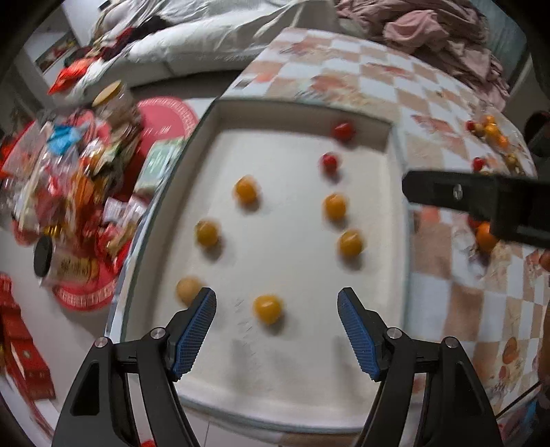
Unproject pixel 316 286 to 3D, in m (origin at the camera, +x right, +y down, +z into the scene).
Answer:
(0.031, 0.042, 0.164)

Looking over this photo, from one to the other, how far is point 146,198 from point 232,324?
0.361 meters

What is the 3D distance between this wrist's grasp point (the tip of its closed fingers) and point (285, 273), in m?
0.038

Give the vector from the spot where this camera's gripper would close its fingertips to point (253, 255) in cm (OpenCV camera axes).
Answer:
(-1.9, -1.7, 4.3)

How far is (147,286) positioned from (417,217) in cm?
27.0

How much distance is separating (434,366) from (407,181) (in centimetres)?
9.0

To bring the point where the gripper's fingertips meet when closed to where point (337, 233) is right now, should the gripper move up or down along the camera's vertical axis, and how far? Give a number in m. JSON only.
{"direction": "up", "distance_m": 0.035}

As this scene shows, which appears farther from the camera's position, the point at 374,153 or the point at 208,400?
the point at 374,153

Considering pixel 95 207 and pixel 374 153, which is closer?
pixel 374 153

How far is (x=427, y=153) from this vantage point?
0.700 feet

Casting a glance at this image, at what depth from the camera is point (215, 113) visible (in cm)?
21.4

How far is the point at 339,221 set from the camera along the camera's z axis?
18.2 cm

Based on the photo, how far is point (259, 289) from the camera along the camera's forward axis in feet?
0.538

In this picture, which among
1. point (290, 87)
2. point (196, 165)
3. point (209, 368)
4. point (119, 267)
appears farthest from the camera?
point (119, 267)

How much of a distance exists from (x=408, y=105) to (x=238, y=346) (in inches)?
15.63

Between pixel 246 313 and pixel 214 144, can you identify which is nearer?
pixel 246 313

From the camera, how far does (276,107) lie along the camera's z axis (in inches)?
8.21

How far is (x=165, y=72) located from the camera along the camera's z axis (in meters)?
0.963

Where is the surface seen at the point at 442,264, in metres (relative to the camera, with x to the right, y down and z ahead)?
(0.171, 0.031, 0.169)

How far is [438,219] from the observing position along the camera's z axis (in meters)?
0.184

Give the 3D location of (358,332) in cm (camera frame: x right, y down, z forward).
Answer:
(3.6, 4.4, 8.2)

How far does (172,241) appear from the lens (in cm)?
18.2

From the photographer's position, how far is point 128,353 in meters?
0.061

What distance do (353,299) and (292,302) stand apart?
6.8 centimetres

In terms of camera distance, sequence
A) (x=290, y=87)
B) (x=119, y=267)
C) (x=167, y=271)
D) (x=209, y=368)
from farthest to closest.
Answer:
(x=119, y=267) → (x=290, y=87) → (x=167, y=271) → (x=209, y=368)

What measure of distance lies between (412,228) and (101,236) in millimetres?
551

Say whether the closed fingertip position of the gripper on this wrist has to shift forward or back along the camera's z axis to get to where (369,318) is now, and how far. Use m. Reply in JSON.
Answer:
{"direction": "back", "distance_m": 0.047}
